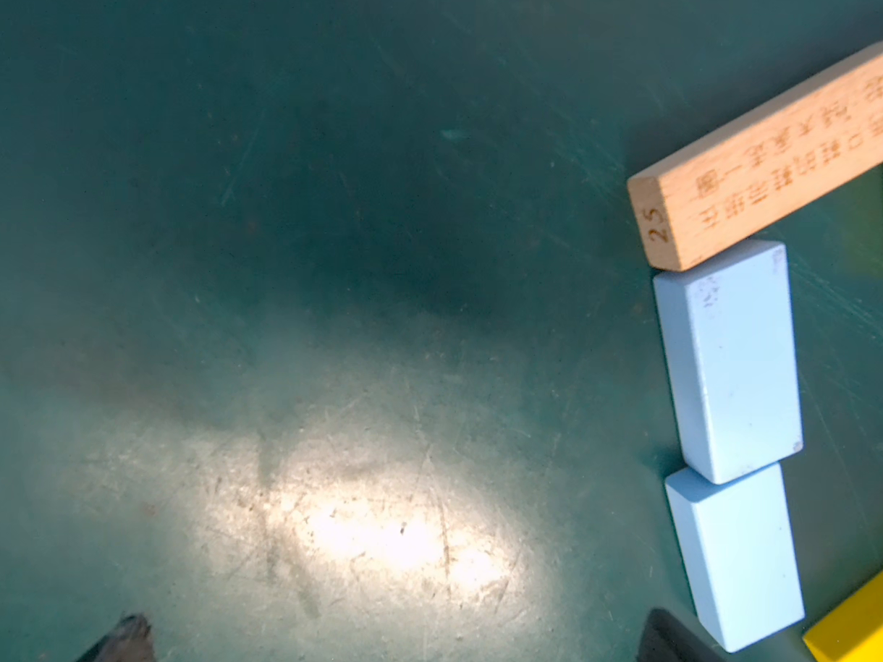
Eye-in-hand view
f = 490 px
Along its longest axis, the light blue block at x=725, y=304 measures 62 mm.
The tan block at x=860, y=111 sits 120 mm from the camera.
